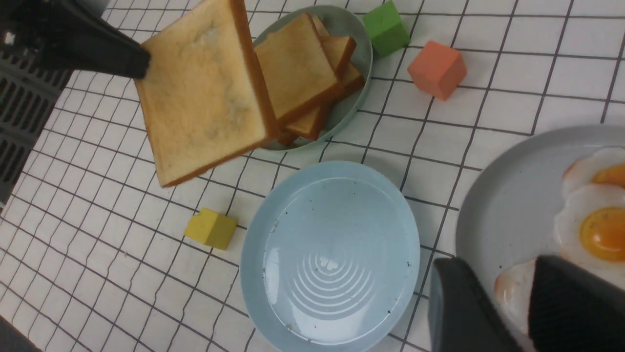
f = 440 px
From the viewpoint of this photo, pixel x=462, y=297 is 90 mm away.
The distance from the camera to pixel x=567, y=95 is 380 mm.
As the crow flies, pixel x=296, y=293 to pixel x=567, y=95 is 302 mm.
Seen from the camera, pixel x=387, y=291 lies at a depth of 390 mm.
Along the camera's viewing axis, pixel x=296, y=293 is 434 mm out.
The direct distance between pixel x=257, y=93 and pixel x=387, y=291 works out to 205 mm.
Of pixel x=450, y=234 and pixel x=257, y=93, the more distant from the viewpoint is pixel x=450, y=234.
